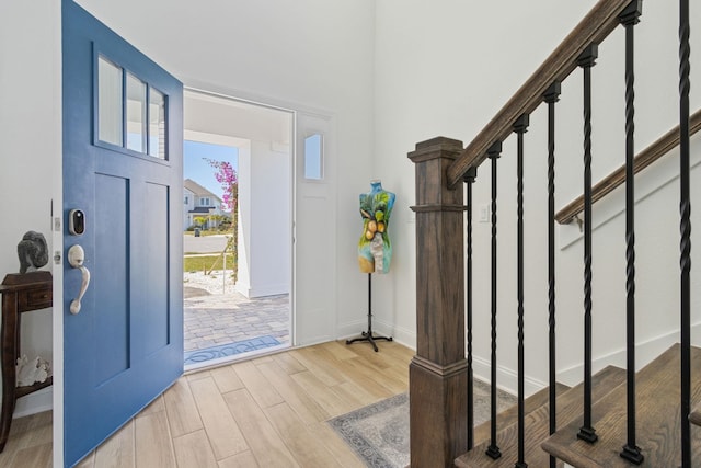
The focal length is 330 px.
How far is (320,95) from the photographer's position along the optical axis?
118 inches

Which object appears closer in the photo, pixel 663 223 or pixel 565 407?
pixel 565 407

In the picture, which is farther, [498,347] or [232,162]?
[232,162]

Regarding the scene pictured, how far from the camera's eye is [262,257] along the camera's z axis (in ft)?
16.2

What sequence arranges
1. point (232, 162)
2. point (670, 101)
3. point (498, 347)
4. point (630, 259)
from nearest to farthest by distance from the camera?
1. point (630, 259)
2. point (670, 101)
3. point (498, 347)
4. point (232, 162)

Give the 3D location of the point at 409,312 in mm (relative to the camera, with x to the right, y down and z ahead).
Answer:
(518, 698, 2963)

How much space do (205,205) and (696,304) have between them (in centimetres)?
607

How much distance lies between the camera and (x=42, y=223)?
1.99 m

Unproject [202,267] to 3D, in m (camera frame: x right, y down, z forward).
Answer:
(-2.85, 0.65, 6.42)

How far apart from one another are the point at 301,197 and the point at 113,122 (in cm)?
144

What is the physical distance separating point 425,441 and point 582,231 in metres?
1.42

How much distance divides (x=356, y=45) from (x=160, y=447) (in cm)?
341

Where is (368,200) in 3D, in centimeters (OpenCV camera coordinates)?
(16, -29, 291)

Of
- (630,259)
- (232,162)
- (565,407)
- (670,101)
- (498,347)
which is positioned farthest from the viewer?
(232,162)

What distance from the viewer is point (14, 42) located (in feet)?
6.25

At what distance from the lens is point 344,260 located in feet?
10.4

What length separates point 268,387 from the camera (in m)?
2.25

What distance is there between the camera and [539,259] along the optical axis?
2.02 m

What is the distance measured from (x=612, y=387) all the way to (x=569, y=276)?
2.06ft

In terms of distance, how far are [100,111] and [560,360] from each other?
112 inches

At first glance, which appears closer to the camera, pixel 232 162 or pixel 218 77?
pixel 218 77

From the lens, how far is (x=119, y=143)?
1.82 m

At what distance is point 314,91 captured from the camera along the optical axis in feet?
9.77
